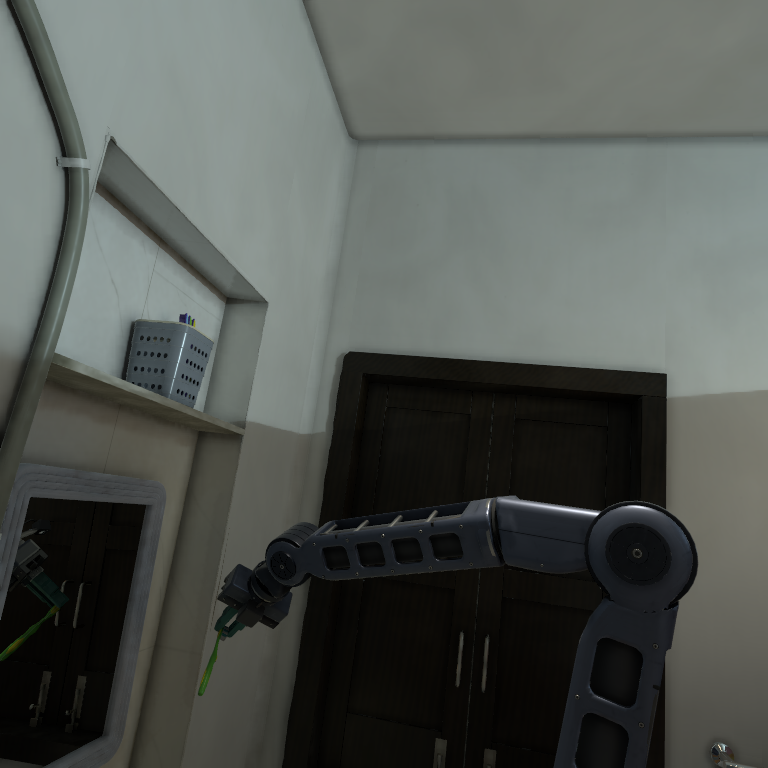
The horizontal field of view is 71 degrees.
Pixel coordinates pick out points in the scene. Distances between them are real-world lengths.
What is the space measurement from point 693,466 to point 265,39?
1387mm

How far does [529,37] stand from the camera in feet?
4.314

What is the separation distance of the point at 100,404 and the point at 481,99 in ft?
4.215

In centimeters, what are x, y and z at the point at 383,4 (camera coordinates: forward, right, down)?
(127.9, -0.1, -89.6)

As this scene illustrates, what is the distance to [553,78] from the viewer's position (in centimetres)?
142.4

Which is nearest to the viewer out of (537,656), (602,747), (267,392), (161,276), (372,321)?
(602,747)

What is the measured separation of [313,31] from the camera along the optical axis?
4.517 ft

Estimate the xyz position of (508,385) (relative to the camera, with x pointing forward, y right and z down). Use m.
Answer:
(1.462, 0.336, 0.004)

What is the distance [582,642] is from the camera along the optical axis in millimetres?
608

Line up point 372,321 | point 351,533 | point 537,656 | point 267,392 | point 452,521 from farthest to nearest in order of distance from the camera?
1. point 372,321
2. point 537,656
3. point 267,392
4. point 351,533
5. point 452,521

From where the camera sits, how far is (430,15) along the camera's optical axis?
1.291m

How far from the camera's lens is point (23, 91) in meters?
0.585

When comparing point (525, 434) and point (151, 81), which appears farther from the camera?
point (525, 434)

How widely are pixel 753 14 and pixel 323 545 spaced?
143.7cm

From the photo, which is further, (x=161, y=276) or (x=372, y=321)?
(x=372, y=321)

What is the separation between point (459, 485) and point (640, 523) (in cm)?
91.3

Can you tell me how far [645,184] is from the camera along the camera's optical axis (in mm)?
1550

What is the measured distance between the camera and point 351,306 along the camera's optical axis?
63.56 inches

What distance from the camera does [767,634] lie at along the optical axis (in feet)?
4.031

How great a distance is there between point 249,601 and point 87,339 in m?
0.490

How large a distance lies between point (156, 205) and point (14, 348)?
1.247 feet

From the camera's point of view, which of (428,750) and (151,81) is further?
(428,750)

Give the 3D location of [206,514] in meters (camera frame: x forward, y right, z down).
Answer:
(1.144, -0.375, 0.276)
